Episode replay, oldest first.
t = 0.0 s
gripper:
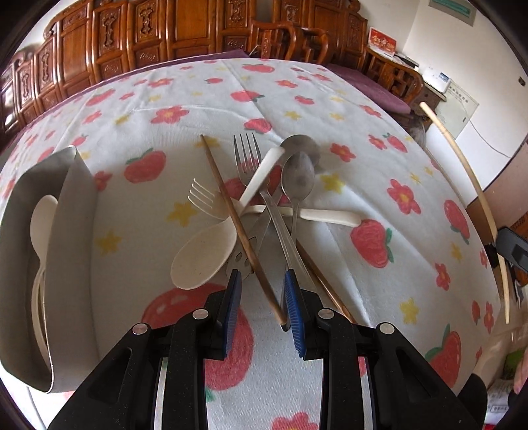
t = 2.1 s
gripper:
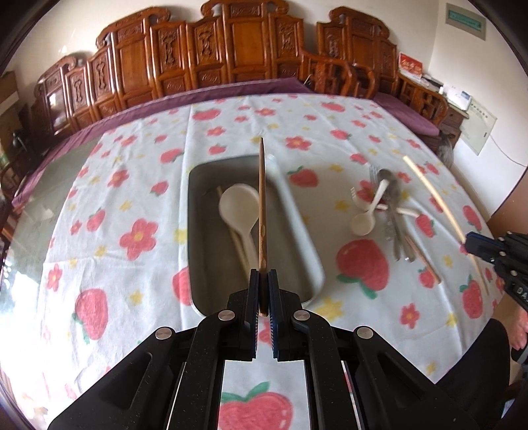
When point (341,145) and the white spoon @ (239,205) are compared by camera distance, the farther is point (341,145).
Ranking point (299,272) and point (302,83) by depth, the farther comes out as point (302,83).
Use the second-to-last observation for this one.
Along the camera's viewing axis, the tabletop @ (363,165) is 22.5 centimetres out.
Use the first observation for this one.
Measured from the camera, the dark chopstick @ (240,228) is 14.8 centimetres away.
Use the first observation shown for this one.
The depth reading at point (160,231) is 14.8 centimetres.
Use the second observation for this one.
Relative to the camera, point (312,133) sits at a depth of 41.7 centimetres.
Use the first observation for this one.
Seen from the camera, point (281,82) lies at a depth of 33.4 centimetres.
